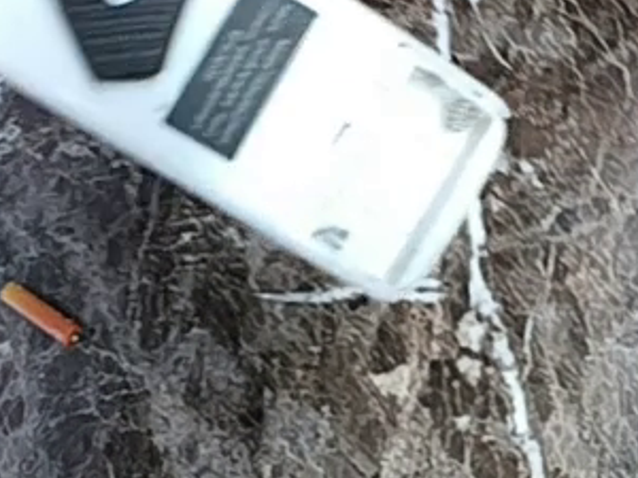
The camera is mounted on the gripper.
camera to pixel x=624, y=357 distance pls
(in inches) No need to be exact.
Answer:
10 in.
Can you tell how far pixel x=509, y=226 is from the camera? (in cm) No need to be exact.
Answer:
27 cm.
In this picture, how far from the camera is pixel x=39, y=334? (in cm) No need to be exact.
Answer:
31 cm.
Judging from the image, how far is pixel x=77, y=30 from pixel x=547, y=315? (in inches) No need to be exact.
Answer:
8 in.
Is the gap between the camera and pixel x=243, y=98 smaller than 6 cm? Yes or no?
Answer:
No.
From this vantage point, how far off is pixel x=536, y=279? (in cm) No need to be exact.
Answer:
26 cm.
